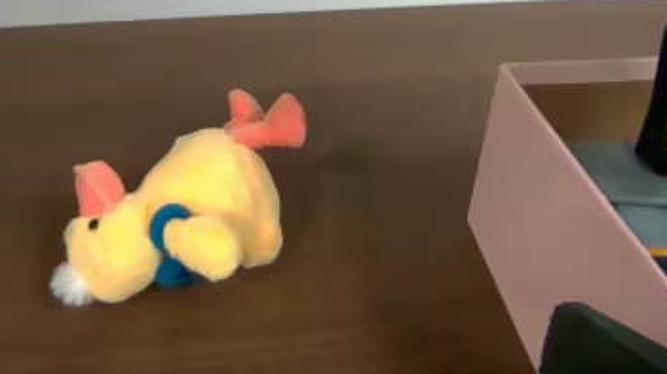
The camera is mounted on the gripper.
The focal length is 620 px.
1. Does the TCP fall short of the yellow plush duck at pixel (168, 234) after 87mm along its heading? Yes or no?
yes
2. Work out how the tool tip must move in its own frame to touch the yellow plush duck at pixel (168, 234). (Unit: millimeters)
You'd move 43mm to the left, 107mm down and 172mm forward.
